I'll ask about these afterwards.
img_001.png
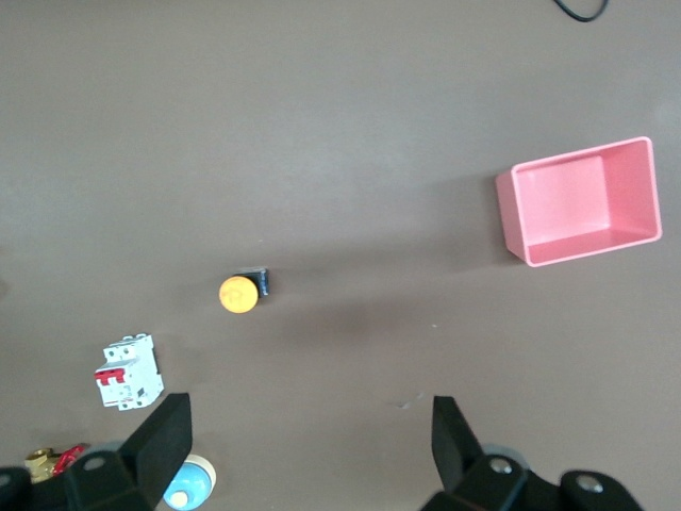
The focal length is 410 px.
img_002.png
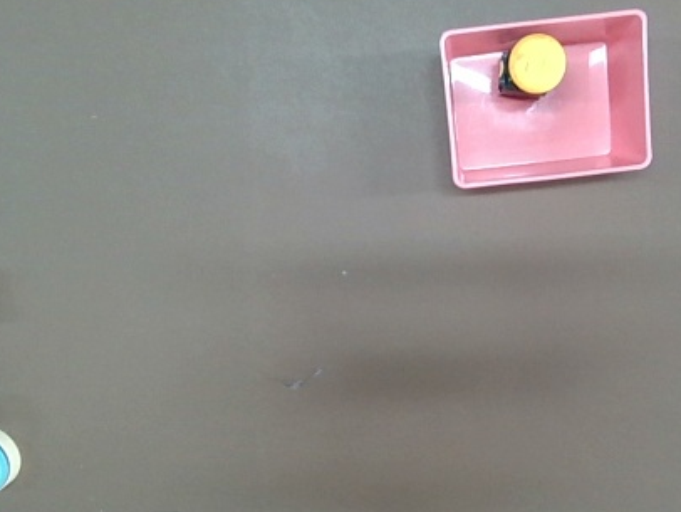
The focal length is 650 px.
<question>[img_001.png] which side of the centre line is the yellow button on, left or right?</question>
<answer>Left.</answer>
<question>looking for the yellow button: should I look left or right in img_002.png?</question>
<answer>Right.</answer>
